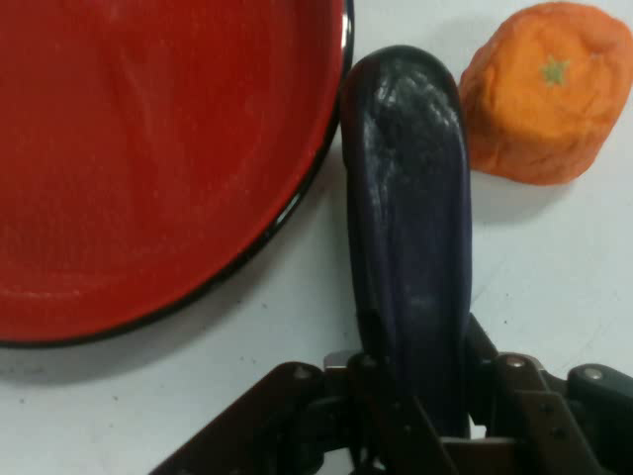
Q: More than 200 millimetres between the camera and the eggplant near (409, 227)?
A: No
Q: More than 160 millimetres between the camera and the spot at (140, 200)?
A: Yes
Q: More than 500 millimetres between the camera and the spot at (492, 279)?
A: No
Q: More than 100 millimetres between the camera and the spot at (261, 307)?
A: Yes
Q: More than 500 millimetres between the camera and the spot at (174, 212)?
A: No
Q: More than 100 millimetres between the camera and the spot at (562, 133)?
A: Yes
